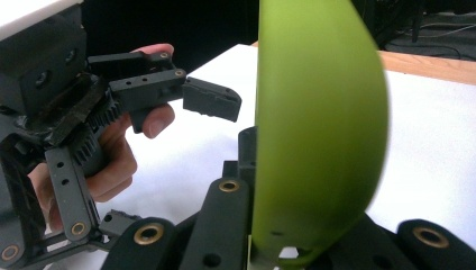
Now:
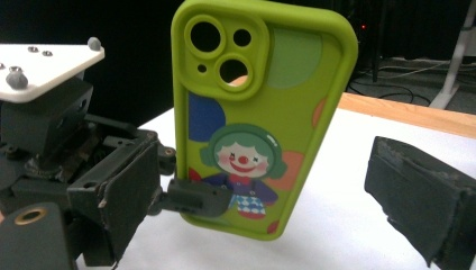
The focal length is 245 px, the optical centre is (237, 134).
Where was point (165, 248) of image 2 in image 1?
[182, 204]
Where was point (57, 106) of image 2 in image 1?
[51, 49]
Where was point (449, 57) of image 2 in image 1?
out of view
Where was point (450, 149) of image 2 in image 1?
out of view
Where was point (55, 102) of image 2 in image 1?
[49, 45]
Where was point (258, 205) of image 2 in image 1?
hidden
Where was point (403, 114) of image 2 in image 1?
[444, 70]
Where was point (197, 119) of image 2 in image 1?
moved
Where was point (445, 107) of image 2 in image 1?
out of view
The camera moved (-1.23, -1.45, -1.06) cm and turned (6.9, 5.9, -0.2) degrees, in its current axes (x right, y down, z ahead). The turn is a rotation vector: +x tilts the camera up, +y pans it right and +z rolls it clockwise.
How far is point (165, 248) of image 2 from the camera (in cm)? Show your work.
In image 1: (182, 204)
Lens distortion: small
Corrected for the turn = (182, 204) rotated by (-6.9, -5.9, 0.2) degrees = (151, 240)
Shift in x = 151 - 165 = -14 px
Pixels from centre = 151 - 237 = -86 px
Depth = (focal length × move right - pixels from centre × move ahead) / shift = (245 × (-1.23) - (-86) × (-1.06)) / (-14) = (-301.35 - 91.16) / (-14) = -392.51 / (-14) = 28.0 cm
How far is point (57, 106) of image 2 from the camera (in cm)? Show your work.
In image 1: (51, 49)
Lens distortion: small
Corrected for the turn = (51, 49) rotated by (-6.9, -5.9, 0.2) degrees = (16, 74)
Shift in x = 16 - 57 = -41 px
Pixels from centre = 16 - 237 = -221 px
Depth = (focal length × move right - pixels from centre × move ahead) / shift = (245 × (-1.23) - (-221) × (-1.06)) / (-41) = (-301.35 - 234.26) / (-41) = -535.61 / (-41) = 13.1 cm
